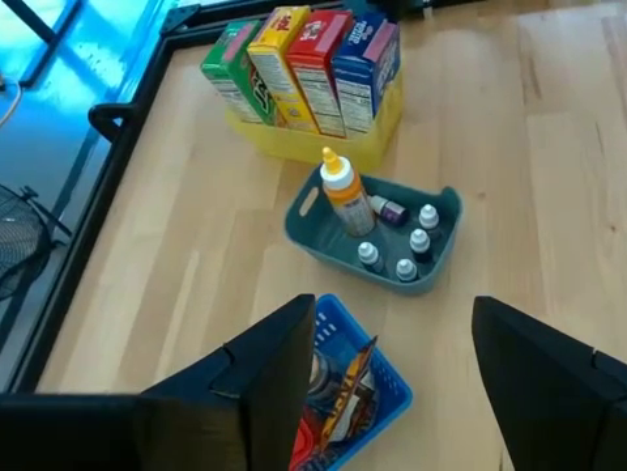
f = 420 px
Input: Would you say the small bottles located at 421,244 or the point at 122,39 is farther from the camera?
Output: The point at 122,39
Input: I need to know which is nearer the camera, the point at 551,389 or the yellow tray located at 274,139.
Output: The point at 551,389
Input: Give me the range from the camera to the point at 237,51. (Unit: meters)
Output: 0.448 m
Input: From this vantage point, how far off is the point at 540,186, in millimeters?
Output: 402 mm
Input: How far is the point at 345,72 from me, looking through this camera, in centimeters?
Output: 39.1 cm
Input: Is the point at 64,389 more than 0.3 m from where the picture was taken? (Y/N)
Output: Y
